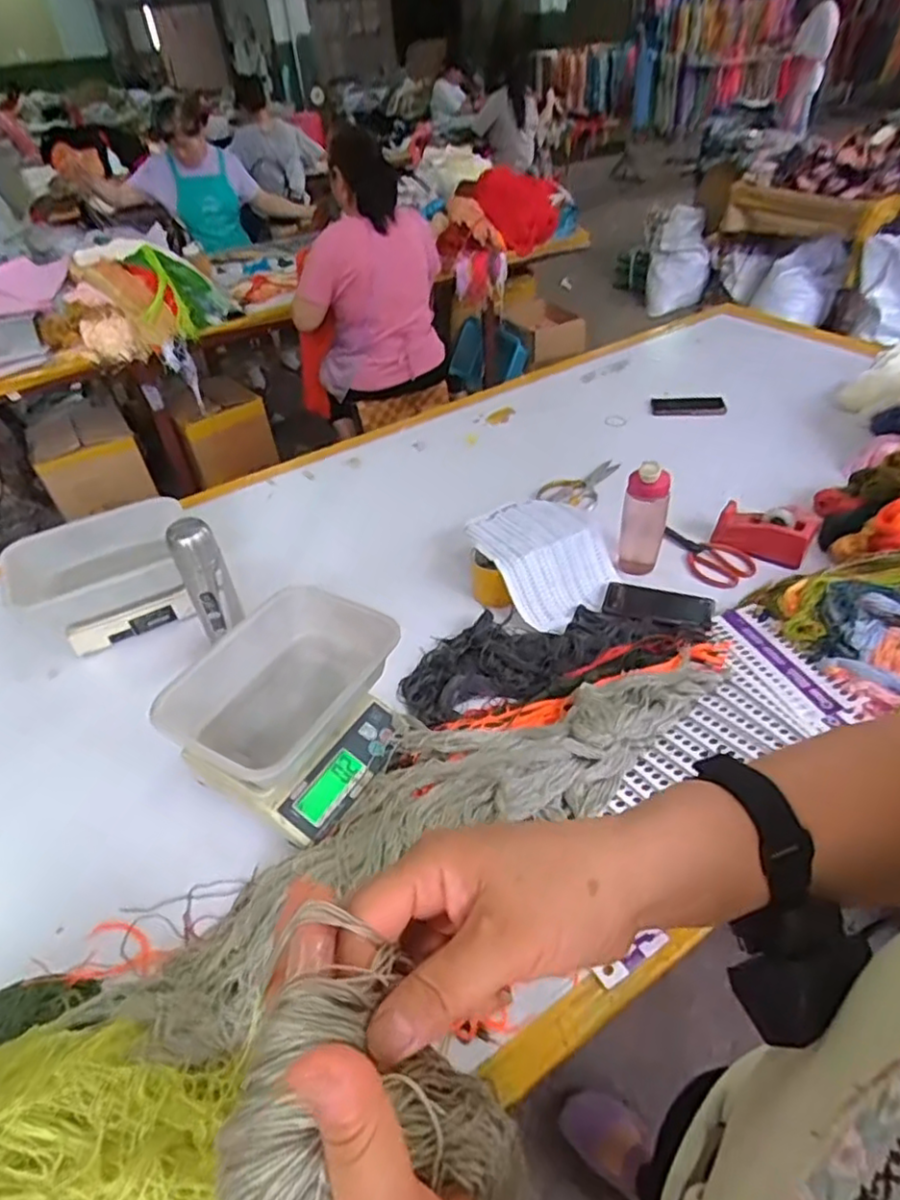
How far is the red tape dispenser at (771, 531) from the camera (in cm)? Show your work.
Edges: (718, 517), (811, 544)
Actual size ≈ 16.4 cm
Apparent size = √((811 - 718)² + (544 - 517)²) = 97 px
Focal length ≈ 660 px
Depth = focal length · actual size / apparent size = 660 · 16.4 / 97 = 111.6 cm
